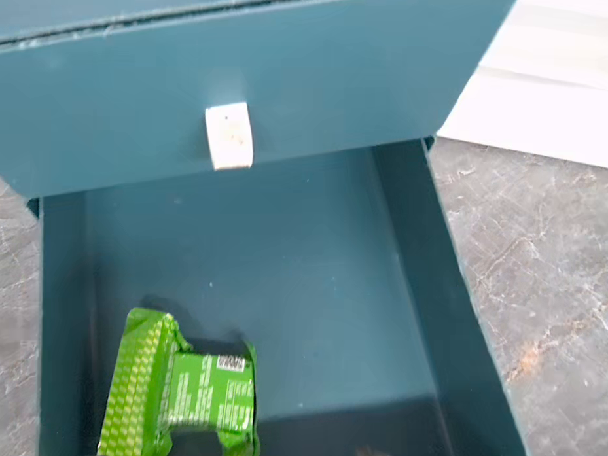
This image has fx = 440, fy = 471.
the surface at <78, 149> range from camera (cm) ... 15
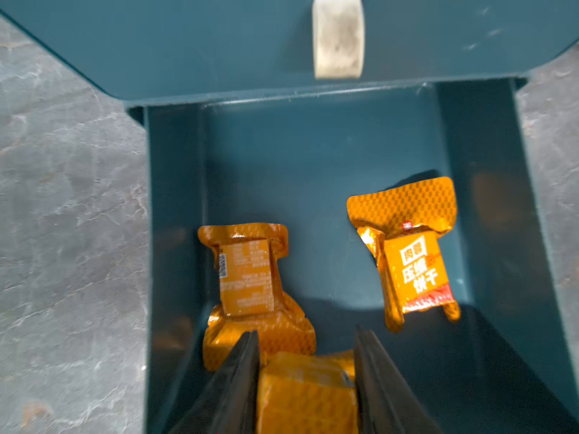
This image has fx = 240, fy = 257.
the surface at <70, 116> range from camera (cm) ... 20
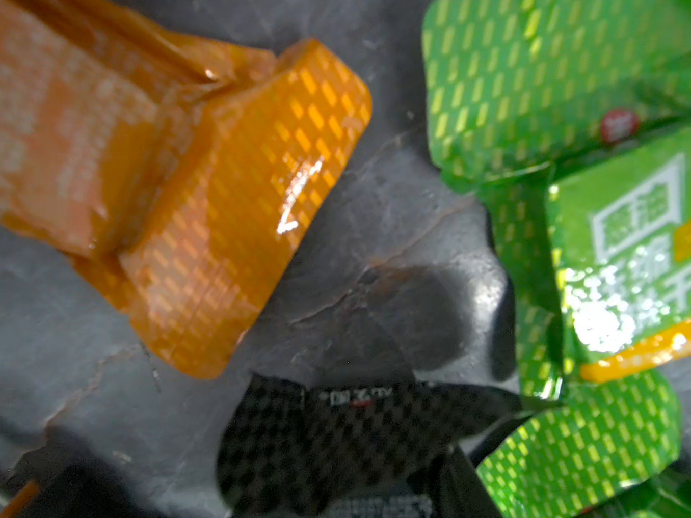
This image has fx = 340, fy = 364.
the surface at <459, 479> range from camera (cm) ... 7
